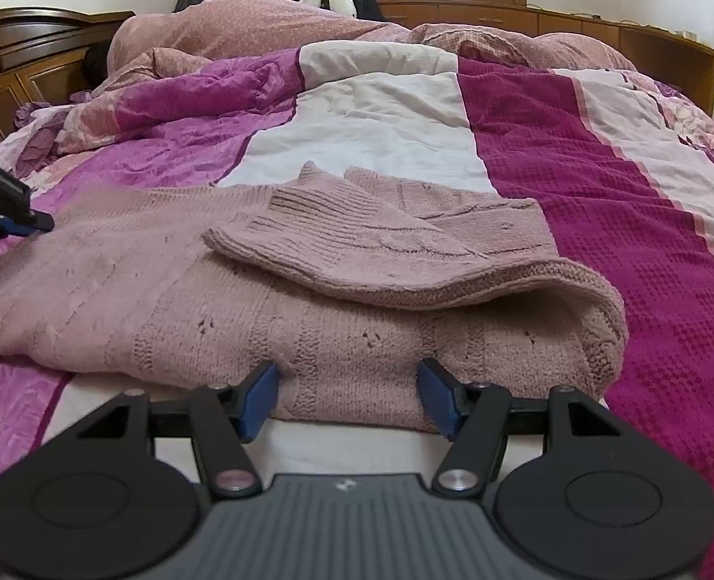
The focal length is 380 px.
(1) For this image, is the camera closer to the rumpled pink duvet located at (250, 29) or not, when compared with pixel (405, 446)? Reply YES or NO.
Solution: NO.
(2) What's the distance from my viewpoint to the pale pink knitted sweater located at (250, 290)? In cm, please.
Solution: 19.1
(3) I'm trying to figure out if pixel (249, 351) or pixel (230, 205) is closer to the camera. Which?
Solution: pixel (249, 351)
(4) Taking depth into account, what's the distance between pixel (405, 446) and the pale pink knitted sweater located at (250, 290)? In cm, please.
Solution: 10.9
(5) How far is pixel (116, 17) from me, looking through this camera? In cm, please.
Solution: 131.1
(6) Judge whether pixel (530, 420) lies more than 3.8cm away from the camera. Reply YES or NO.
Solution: YES.
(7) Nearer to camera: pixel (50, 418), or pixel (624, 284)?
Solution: pixel (50, 418)
